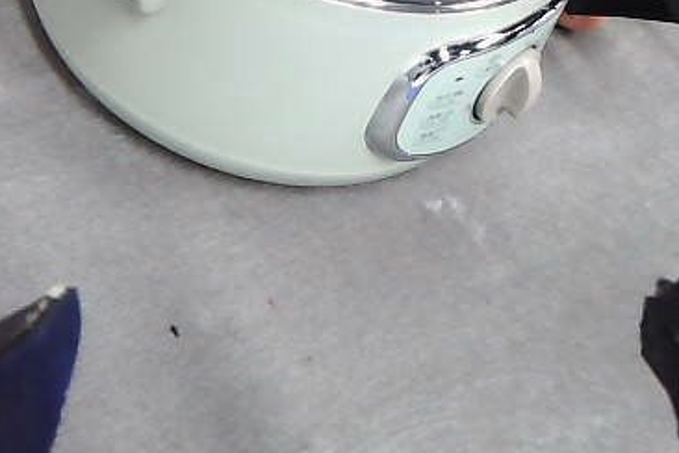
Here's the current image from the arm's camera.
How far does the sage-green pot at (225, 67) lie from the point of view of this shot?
31.6 centimetres
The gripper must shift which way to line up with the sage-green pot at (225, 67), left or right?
left
